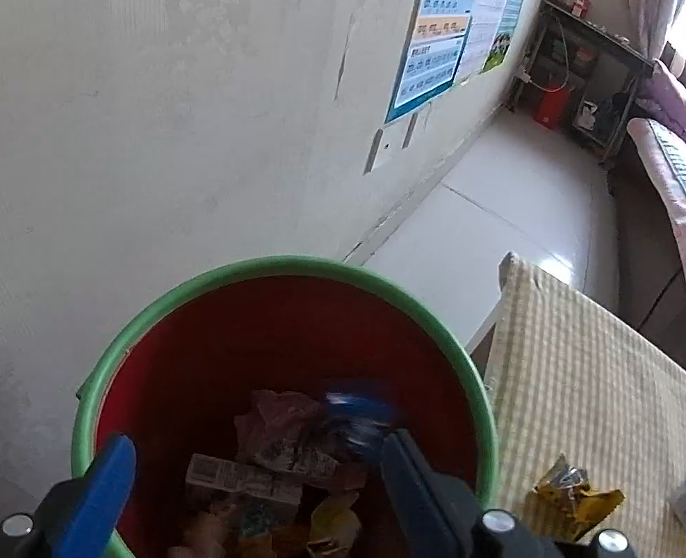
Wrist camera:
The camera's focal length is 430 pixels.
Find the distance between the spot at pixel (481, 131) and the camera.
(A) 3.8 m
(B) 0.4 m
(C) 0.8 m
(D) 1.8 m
D
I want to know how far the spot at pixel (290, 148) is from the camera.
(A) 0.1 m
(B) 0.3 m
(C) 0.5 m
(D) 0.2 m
C
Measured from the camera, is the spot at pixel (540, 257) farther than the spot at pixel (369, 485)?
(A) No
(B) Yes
B
